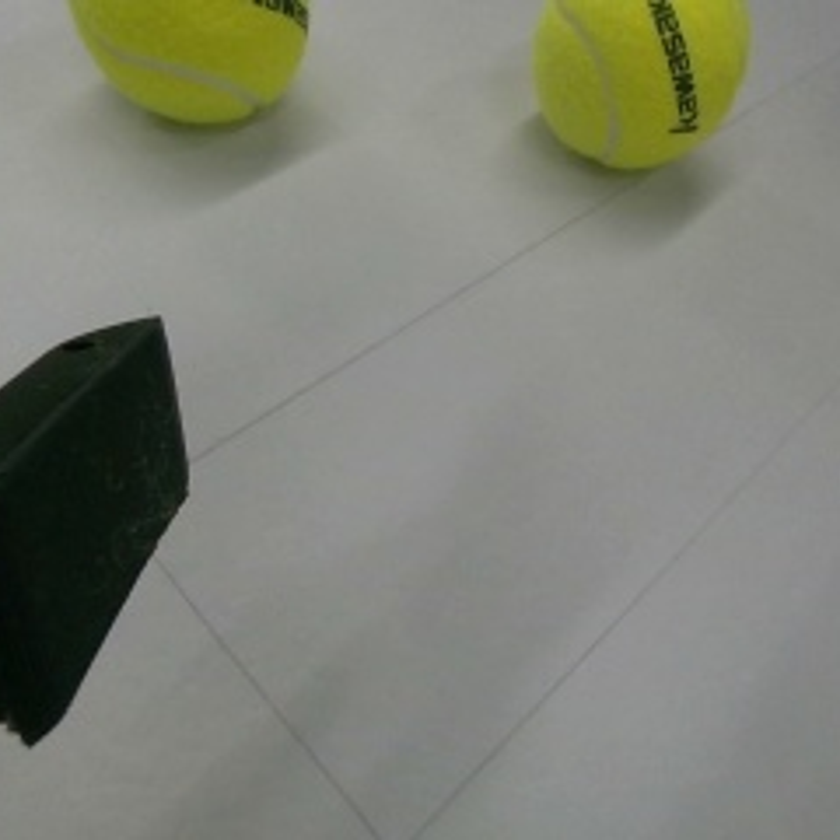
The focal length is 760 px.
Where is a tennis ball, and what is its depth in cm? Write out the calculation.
Pixel: (642, 61)
Edge pixels: (537, 84), (736, 84)
Span in the image = 736 - 537 = 199 px
True span ≈ 5.9 cm
Distance from the camera = focal length · true span / span in the image = 760 · 5.9 / 199 = 22.5 cm
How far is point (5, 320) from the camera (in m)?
0.19
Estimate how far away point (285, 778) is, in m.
0.14
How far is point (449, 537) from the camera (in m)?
0.17
